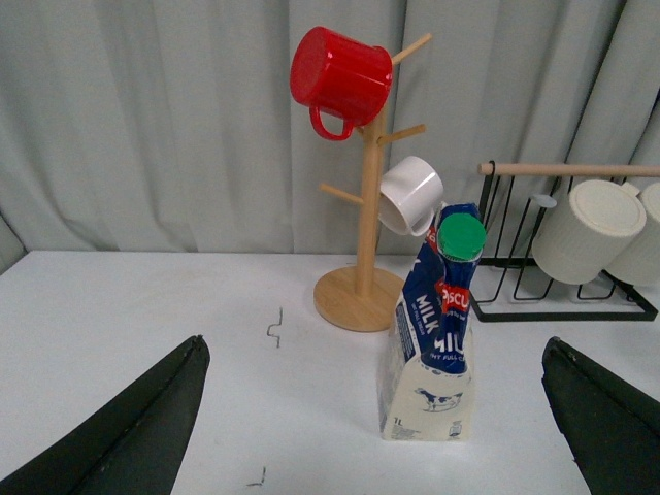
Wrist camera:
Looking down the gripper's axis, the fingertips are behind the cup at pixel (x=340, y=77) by 11.7 in.
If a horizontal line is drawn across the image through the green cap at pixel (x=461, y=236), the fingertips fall below it.
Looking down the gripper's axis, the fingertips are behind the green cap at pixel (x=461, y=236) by 6.3 in.
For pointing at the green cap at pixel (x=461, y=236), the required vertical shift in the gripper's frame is down.
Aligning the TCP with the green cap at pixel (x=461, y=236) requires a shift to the right.
